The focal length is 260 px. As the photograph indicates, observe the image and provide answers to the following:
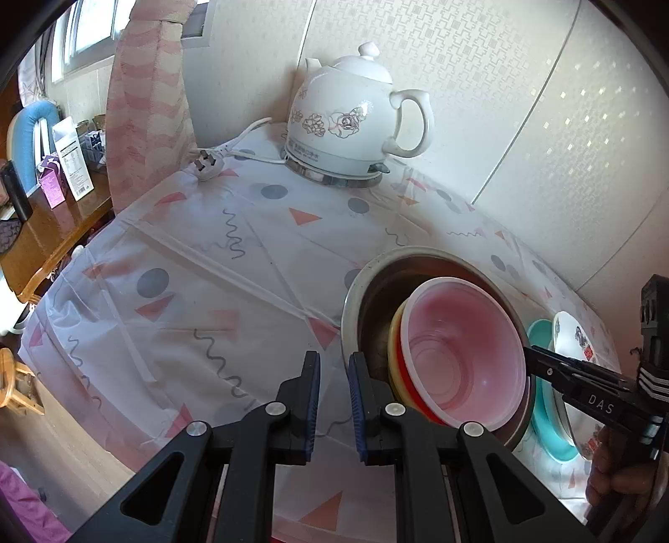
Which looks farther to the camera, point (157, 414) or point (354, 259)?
point (354, 259)

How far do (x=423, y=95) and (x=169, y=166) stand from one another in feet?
1.335

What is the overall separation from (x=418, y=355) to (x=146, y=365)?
205 millimetres

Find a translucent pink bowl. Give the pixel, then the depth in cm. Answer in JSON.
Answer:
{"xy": [464, 355], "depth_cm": 19.3}

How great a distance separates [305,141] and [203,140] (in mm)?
391

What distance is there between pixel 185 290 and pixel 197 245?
0.161 ft

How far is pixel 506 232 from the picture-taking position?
0.401m

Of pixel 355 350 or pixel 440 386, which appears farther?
pixel 440 386

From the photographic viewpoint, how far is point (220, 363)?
0.529 feet

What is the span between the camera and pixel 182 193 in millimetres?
244

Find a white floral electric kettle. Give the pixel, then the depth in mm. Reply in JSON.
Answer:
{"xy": [347, 117], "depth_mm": 241}

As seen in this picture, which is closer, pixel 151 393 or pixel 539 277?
pixel 151 393

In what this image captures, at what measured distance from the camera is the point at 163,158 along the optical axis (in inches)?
12.29

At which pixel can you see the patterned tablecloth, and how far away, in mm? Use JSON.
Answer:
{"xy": [209, 259], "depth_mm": 205}

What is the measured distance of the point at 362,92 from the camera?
22.5 cm

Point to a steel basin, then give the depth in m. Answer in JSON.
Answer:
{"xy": [364, 293], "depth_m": 0.160}

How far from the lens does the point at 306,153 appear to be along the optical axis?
0.292 m

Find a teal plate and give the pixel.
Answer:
(544,393)

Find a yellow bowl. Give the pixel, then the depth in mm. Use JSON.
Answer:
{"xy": [395, 364], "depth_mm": 140}

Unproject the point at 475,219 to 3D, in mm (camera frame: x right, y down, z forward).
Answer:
(246, -124, 382)

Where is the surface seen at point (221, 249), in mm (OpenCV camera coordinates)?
(-100, -38, 214)

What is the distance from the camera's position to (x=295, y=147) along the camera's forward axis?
29.6cm

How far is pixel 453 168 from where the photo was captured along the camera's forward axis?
387 mm
